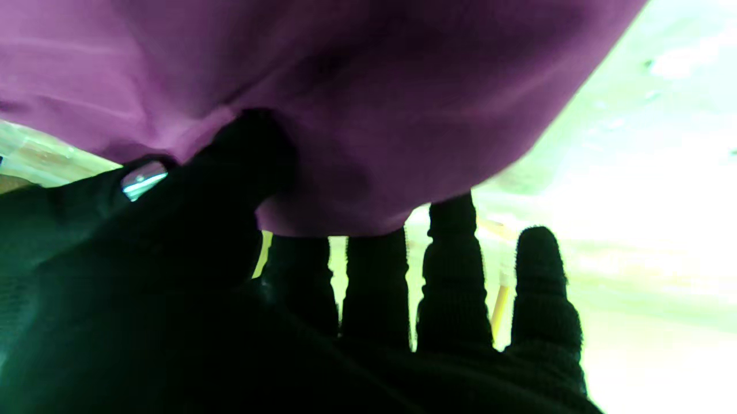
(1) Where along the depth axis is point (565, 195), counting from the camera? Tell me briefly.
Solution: 5.7 in from the camera.
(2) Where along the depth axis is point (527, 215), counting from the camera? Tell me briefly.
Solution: 7.1 in from the camera.
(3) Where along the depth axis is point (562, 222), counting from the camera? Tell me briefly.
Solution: 6.8 in from the camera.
